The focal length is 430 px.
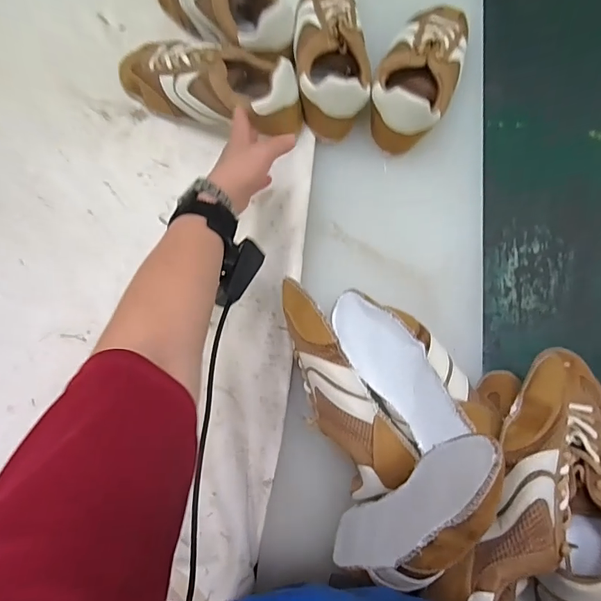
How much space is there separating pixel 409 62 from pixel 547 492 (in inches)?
19.69

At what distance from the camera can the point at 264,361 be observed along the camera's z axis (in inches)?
19.44

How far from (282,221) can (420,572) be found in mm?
397

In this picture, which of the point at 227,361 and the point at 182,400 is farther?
the point at 227,361

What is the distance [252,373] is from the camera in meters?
0.489

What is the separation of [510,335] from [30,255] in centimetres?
61.9

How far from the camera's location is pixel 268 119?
1.734ft

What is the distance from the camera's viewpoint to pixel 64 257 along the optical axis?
0.535m

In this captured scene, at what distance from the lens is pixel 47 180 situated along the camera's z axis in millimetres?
561

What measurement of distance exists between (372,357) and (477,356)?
14.2 centimetres

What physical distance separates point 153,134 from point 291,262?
0.257 meters

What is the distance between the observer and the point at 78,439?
19.6cm

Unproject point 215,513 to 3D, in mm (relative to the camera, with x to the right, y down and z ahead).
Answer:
(-91, 229, 443)

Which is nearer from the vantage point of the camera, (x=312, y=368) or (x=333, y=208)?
(x=312, y=368)

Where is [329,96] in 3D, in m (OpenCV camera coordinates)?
(0.035, -0.238, 0.519)

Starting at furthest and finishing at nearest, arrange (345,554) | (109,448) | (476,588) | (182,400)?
(345,554)
(476,588)
(182,400)
(109,448)

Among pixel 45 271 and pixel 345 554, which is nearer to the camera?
pixel 345 554

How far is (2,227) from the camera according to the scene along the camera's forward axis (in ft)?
1.781

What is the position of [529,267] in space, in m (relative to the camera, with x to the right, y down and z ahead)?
(0.316, -0.044, 0.585)

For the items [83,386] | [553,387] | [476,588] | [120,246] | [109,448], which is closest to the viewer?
[109,448]

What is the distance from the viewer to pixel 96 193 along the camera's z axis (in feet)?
1.833

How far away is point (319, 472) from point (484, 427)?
0.213 metres

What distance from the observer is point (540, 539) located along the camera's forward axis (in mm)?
299
